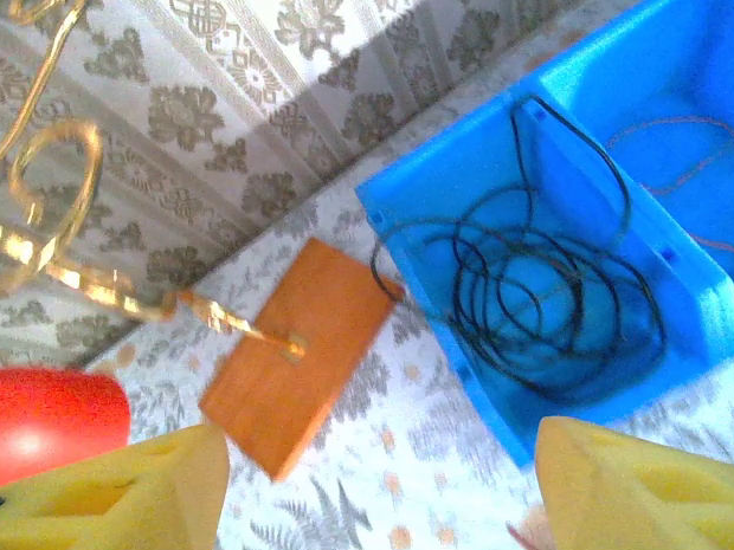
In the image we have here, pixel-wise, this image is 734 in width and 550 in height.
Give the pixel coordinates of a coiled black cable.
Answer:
(546,301)

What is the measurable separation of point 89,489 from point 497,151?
1.250 feet

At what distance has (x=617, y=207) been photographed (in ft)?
0.95

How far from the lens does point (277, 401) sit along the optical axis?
17.25 inches

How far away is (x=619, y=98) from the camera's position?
402mm

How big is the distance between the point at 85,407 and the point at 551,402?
0.33m

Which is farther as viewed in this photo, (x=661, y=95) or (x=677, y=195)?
(x=661, y=95)

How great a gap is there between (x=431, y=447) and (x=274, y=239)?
284 mm

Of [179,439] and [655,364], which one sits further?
[655,364]

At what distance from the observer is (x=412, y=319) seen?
0.43 meters

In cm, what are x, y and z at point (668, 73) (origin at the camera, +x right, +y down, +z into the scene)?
(26.4, -17.6, 39.7)

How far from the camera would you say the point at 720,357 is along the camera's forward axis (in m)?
0.28

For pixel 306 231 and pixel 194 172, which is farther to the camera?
pixel 306 231

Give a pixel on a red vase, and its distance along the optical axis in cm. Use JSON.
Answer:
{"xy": [43, 419], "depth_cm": 25.9}

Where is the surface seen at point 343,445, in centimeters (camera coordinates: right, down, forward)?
(-2.1, 15.5, 41.8)

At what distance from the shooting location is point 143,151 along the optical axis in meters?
0.42

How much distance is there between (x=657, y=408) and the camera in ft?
1.12

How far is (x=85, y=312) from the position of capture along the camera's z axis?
0.54 m

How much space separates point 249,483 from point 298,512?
6.0 centimetres
